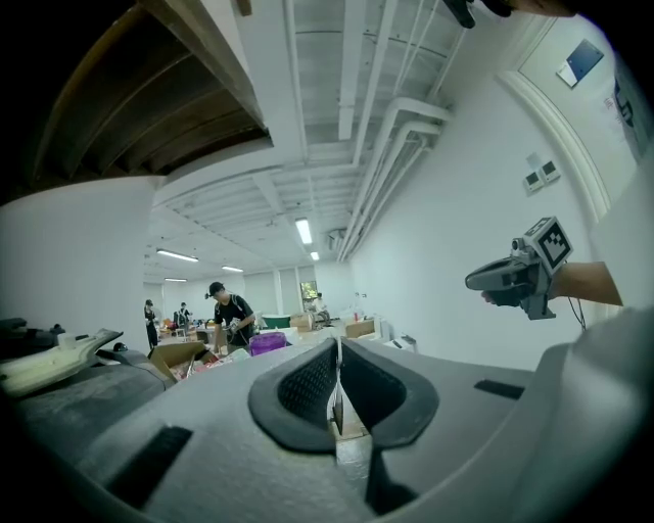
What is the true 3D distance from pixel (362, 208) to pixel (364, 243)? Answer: Approx. 1.46 m
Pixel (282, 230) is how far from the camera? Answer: Approx. 3.31 m
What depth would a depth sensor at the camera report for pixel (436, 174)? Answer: Approx. 1.13 m
